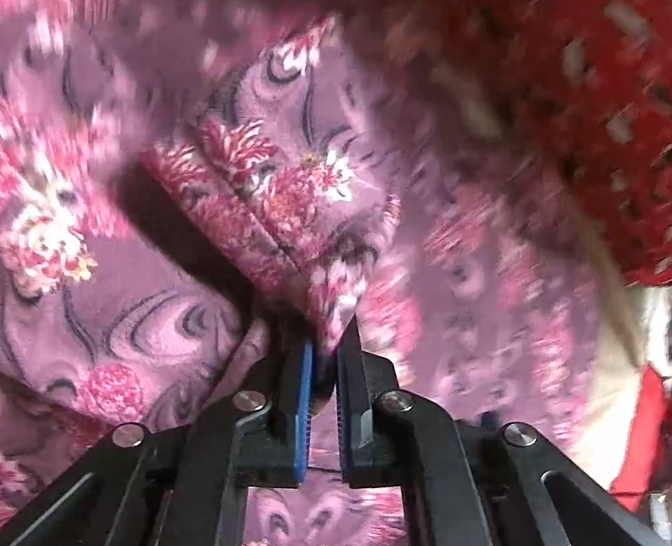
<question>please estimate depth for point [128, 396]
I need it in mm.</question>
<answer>Around 104 mm</answer>
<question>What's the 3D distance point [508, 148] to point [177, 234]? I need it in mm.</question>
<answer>Around 222 mm</answer>
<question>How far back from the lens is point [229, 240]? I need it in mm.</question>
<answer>Around 117 mm</answer>
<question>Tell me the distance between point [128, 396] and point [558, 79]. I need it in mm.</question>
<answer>Around 376 mm</answer>
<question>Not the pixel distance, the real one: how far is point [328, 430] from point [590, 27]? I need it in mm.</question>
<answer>Around 332 mm</answer>
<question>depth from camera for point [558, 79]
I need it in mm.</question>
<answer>Around 279 mm</answer>
